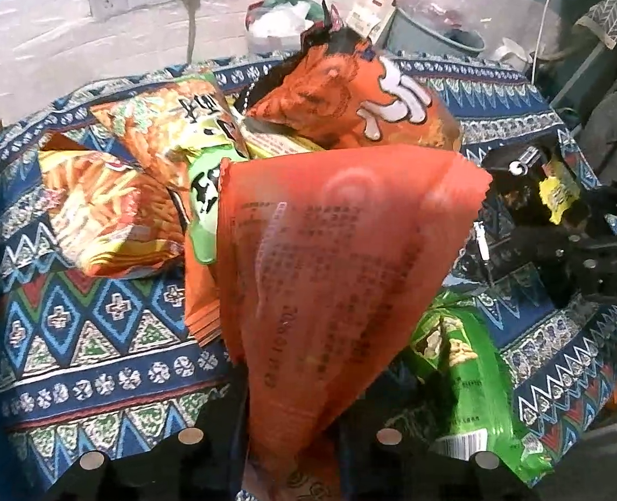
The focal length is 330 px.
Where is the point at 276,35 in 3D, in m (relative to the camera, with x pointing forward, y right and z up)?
(0.518, -0.051, 0.402)

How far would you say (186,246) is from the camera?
0.503 feet

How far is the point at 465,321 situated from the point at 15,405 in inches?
10.04

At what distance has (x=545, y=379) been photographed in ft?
0.605

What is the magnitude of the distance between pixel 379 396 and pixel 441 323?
0.183 ft

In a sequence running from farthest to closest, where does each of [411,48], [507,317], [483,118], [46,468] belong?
[411,48] → [483,118] → [507,317] → [46,468]

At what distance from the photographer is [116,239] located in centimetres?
12.0

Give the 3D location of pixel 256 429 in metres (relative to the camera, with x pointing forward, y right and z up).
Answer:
(0.084, -0.015, -0.051)

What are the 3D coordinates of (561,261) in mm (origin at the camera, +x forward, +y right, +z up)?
(147, 143, -1)

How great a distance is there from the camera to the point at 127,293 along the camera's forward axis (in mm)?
163

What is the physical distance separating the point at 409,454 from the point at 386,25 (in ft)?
2.707

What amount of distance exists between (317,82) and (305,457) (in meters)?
0.174

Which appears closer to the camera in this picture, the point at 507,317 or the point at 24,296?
the point at 24,296

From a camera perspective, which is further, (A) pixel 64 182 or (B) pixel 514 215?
(B) pixel 514 215

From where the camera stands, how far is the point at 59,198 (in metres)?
0.128

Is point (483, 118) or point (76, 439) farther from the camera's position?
point (483, 118)

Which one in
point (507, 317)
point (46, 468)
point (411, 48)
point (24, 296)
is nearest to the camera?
point (46, 468)

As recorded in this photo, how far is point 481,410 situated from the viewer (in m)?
0.118

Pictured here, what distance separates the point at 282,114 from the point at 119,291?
13.5cm

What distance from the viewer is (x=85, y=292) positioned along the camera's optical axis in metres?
0.153

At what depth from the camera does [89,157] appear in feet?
0.436

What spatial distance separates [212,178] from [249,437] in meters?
0.111

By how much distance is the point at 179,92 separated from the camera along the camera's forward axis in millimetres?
158
